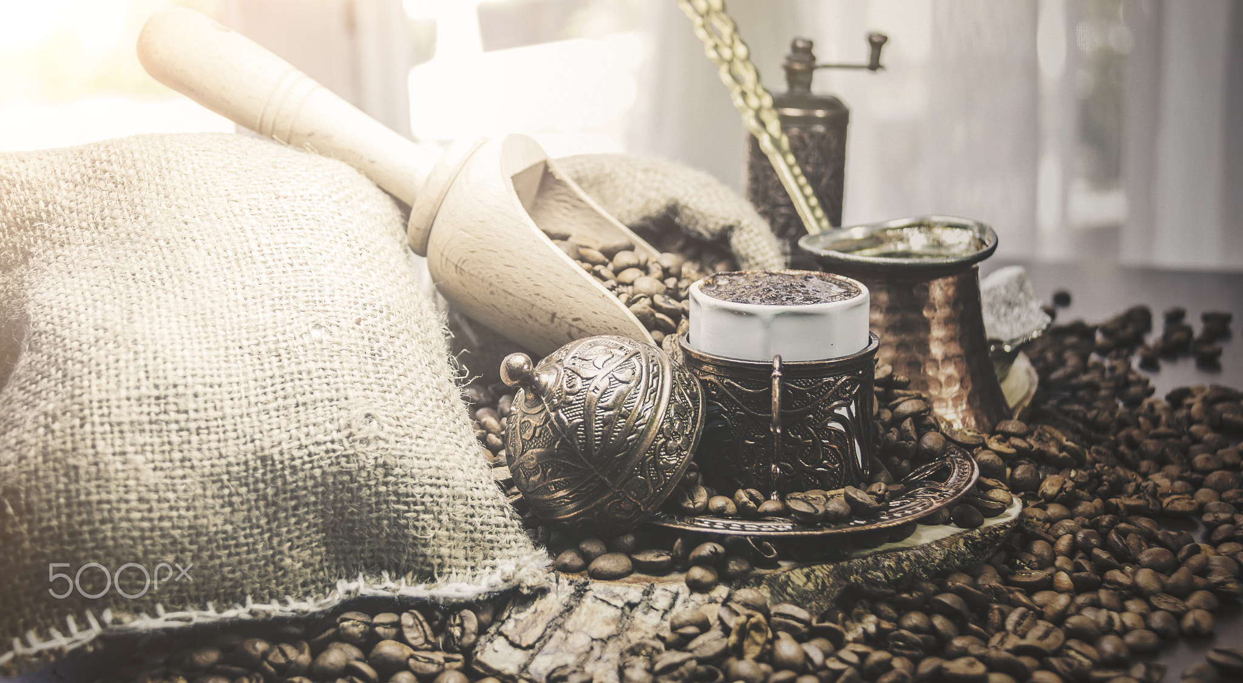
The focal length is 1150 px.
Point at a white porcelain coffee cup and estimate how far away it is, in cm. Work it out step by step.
Pixel: (781, 323)
Edge pixels: (690, 326), (867, 321)
Span in pixels = sqrt((867 - 690)^2 + (326 - 321)^2) = 177 px
Real span ≈ 5.3 cm
Distance = focal length * real span / span in pixels = 1150 * 5.3 / 177 = 34.4 cm
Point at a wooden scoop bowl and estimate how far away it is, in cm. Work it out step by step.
Pixel: (444, 194)
Edge pixels: (149, 19), (649, 336)
Span in pixels = sqrt((649 - 149)^2 + (336 - 19)^2) = 592 px
Real span ≈ 22.5 cm
Distance = focal length * real span / span in pixels = 1150 * 22.5 / 592 = 43.7 cm
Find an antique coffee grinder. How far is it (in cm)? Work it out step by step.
Pixel: (807, 146)
Edge pixels: (792, 265), (871, 34)
Span in pixels = sqrt((871 - 792)^2 + (265 - 34)^2) = 244 px
Real span ≈ 11.0 cm
Distance = focal length * real span / span in pixels = 1150 * 11.0 / 244 = 51.8 cm
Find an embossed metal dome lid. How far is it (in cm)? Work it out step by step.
Pixel: (601, 431)
Edge pixels: (528, 500), (675, 361)
Span in pixels = sqrt((675 - 528)^2 + (500 - 361)^2) = 202 px
Real span ≈ 6.0 cm
Distance = focal length * real span / span in pixels = 1150 * 6.0 / 202 = 34.2 cm
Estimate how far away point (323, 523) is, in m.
0.337
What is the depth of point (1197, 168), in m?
0.653
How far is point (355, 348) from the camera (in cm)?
35.7
